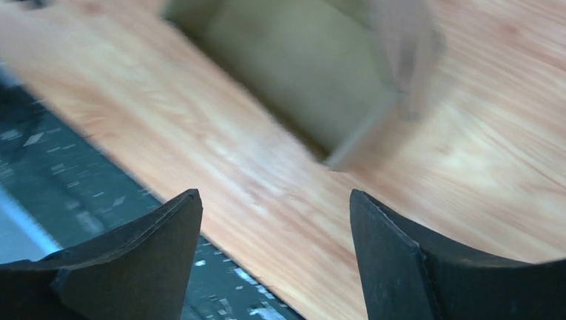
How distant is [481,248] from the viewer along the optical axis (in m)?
0.222

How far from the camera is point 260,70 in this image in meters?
0.268

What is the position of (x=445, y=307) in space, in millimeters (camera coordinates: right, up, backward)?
(33, -30, -65)

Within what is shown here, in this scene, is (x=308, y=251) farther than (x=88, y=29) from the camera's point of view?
No

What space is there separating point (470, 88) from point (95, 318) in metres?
0.247

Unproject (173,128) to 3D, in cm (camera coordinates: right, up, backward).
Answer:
(-10.2, 2.9, -29.3)

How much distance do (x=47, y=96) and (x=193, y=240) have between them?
1.049ft

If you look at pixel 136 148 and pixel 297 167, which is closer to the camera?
pixel 297 167

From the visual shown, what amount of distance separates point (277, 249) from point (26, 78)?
13.55 inches

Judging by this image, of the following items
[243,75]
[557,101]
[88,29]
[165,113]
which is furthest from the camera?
[88,29]

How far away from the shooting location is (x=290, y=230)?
0.262m

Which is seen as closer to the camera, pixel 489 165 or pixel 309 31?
pixel 489 165

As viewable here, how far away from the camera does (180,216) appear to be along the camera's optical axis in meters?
0.117

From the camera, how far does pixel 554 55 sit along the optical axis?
0.685 feet

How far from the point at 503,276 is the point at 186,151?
0.272 meters

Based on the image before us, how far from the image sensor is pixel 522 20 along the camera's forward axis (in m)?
0.214

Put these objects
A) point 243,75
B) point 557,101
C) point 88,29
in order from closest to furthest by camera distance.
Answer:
point 557,101, point 243,75, point 88,29

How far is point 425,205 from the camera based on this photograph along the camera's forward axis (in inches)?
9.14

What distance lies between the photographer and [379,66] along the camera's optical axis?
0.241m

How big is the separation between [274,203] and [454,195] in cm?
13.5

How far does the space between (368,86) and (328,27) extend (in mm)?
57

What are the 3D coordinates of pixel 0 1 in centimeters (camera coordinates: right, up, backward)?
(-33.2, 18.7, -36.2)

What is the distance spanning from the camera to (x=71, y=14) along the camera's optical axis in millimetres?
330
